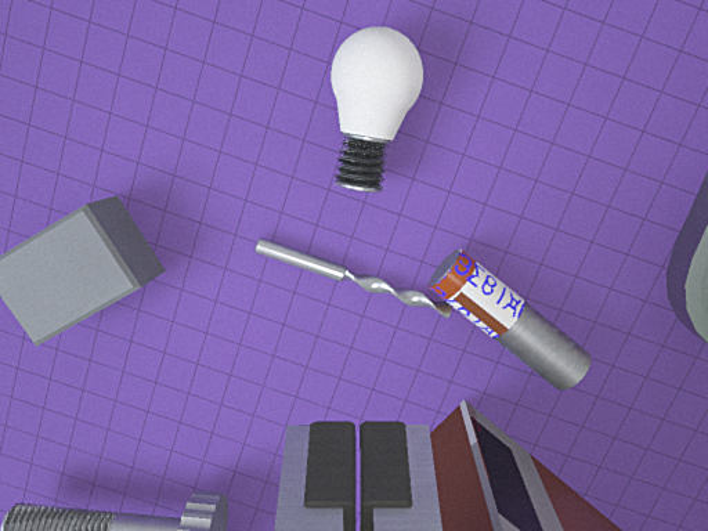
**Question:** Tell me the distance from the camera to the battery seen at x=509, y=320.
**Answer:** 15.8 cm

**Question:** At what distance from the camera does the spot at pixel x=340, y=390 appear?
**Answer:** 18.1 cm

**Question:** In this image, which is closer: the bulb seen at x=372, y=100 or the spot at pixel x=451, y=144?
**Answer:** the bulb seen at x=372, y=100

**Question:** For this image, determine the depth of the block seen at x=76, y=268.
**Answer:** 15.4 cm

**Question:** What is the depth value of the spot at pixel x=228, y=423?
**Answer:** 18.6 cm

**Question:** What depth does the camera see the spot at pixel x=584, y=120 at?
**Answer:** 15.8 cm

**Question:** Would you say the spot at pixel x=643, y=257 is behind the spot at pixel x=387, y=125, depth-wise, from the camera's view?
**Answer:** yes

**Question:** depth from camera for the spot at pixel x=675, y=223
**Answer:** 16.3 cm

